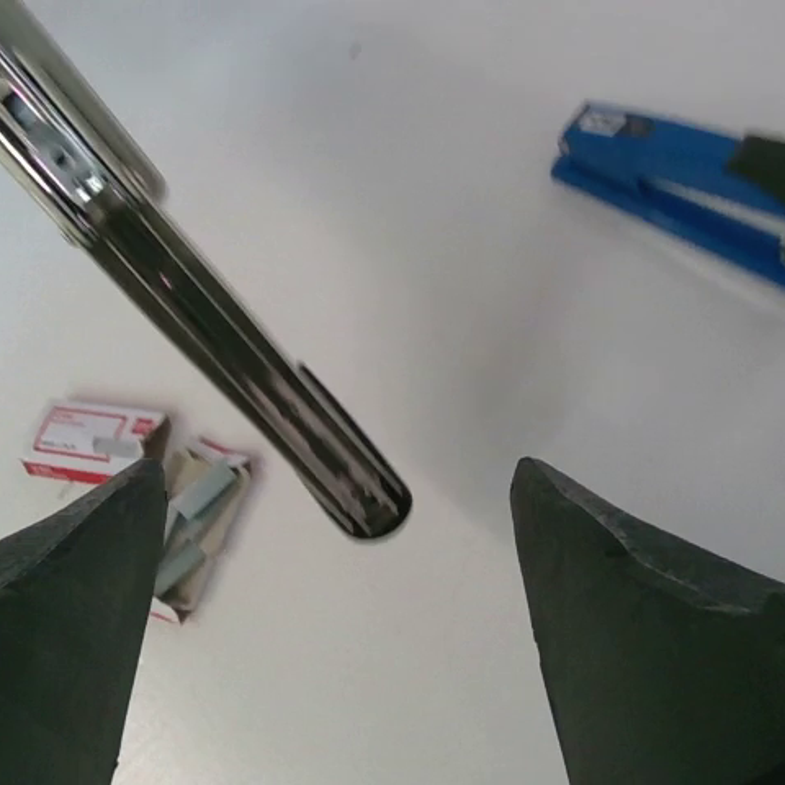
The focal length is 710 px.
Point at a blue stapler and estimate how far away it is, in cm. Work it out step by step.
Location: (772, 203)
Edges: (703, 248), (734, 138)
Span in the image = √((734 - 703)² + (248 - 138)²) = 114 px
Actual span ≈ 5.3 cm
Distance = focal length · actual span / span in the image = 710 · 5.3 / 114 = 33.0 cm
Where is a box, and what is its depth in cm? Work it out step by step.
Location: (94, 437)
Edges: (30, 436), (160, 451)
Span in the image = √((160 - 30)² + (451 - 436)²) = 131 px
Actual span ≈ 6.9 cm
Distance = focal length · actual span / span in the image = 710 · 6.9 / 131 = 37.4 cm
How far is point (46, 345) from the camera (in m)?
0.399
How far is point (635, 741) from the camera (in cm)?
8.9
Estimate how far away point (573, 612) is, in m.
0.112
